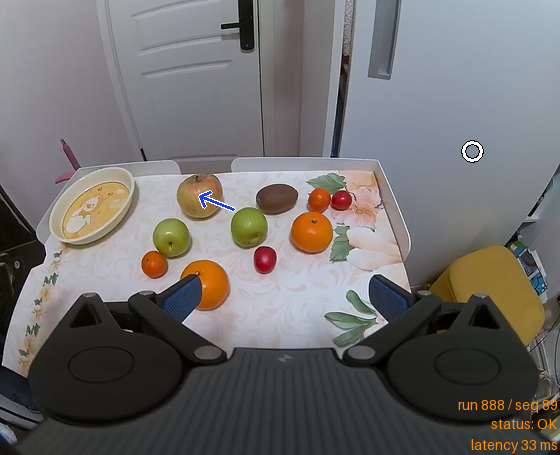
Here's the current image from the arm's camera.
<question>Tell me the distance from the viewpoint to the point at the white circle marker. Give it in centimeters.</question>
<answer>52.0 centimetres</answer>
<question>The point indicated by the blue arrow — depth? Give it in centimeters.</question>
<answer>37.2 centimetres</answer>
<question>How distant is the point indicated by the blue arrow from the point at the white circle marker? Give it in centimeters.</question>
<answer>63.6 centimetres</answer>
